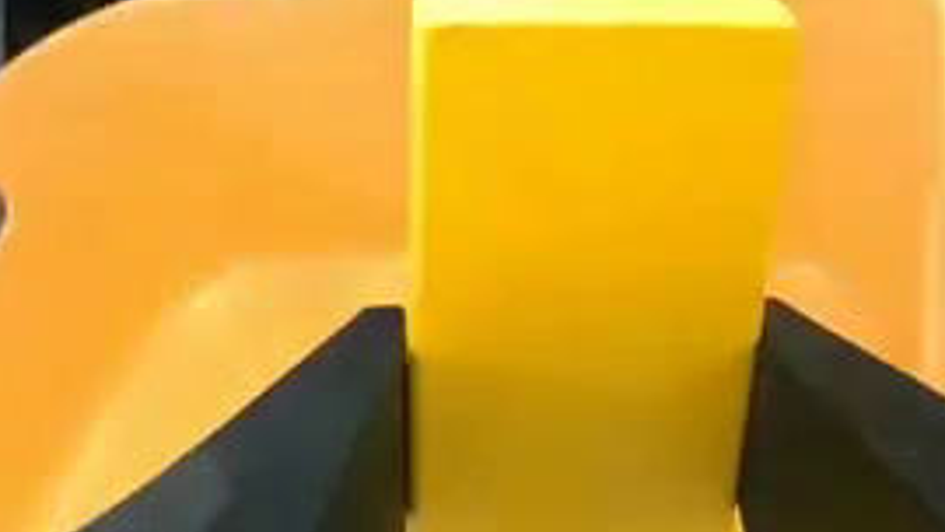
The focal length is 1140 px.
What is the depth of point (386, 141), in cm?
26.7
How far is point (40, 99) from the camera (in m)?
0.26
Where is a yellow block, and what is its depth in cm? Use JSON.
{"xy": [600, 54], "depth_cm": 8.6}
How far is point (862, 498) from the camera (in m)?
0.07
